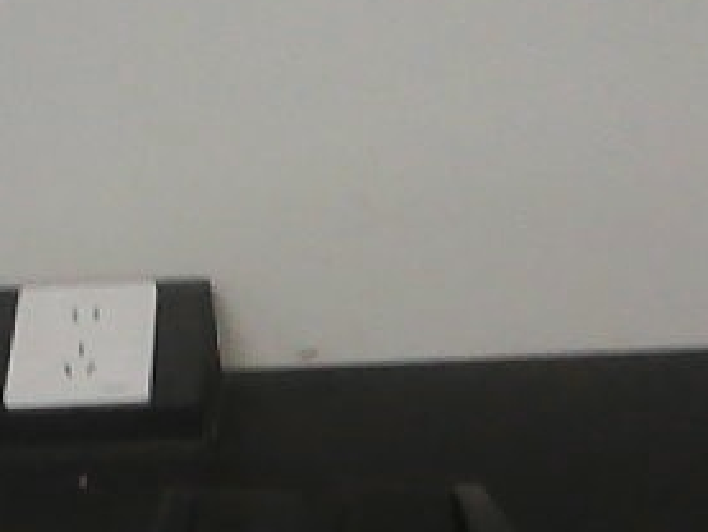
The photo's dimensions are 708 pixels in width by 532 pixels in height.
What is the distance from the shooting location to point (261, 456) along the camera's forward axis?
718 mm

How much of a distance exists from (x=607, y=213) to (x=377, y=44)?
0.18m

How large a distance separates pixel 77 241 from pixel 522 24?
304 millimetres

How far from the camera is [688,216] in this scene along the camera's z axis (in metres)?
0.78

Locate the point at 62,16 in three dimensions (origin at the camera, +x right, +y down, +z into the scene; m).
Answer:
(-0.172, -0.147, 0.739)

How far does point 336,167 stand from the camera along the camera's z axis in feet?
2.54

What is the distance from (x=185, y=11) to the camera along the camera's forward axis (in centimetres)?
73.8

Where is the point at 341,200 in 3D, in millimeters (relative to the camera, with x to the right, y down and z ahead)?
(-8, -41, 781)

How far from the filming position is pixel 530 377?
785 mm

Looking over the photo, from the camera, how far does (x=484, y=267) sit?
798 millimetres

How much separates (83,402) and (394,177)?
231 millimetres

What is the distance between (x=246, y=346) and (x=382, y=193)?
13.6 centimetres

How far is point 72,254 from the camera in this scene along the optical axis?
793 mm

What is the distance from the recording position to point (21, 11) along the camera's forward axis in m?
0.74

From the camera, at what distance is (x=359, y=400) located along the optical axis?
2.528ft

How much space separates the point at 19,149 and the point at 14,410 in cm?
15.9

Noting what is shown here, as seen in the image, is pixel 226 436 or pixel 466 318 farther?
pixel 466 318

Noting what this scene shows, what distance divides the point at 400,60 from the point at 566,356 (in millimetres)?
218

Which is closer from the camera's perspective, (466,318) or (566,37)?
(566,37)

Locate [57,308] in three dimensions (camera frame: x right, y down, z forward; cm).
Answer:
(-18.2, 2.6, 77.4)
